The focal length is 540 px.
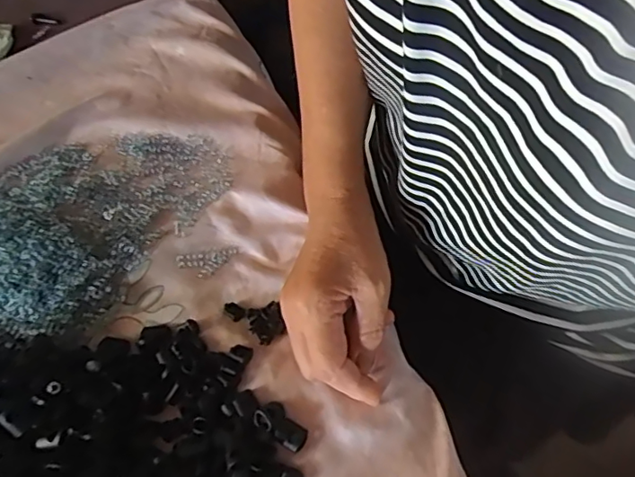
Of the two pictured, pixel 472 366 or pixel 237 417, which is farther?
pixel 472 366

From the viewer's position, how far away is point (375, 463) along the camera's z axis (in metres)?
0.387

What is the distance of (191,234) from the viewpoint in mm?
469

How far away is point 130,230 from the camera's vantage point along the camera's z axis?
1.574 feet

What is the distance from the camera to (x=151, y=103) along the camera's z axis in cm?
53.4

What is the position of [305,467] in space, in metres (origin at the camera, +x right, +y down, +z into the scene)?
(-0.003, 0.145, 0.394)

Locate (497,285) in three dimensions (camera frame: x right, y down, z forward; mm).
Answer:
(132, 32, 391)

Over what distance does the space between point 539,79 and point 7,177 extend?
1.571ft

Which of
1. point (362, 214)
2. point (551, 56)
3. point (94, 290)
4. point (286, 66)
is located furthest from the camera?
point (286, 66)

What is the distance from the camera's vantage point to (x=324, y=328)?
36.9 centimetres

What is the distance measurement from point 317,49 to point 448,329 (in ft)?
0.941

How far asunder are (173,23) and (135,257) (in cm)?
25.3

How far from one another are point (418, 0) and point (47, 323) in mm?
362

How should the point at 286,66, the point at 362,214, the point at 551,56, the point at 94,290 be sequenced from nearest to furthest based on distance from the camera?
the point at 551,56, the point at 362,214, the point at 94,290, the point at 286,66

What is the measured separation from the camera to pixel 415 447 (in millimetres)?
387

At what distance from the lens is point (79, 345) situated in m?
0.452

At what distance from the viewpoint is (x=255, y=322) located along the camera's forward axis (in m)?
0.435

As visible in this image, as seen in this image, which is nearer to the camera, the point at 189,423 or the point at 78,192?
the point at 189,423

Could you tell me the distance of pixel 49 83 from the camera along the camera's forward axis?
56.2 centimetres

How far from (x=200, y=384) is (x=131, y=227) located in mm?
147

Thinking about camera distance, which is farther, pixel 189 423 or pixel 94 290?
pixel 94 290

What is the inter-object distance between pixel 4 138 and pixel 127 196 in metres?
0.143

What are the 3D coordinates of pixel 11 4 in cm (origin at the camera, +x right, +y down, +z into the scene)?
(-32.9, -25.9, 61.1)
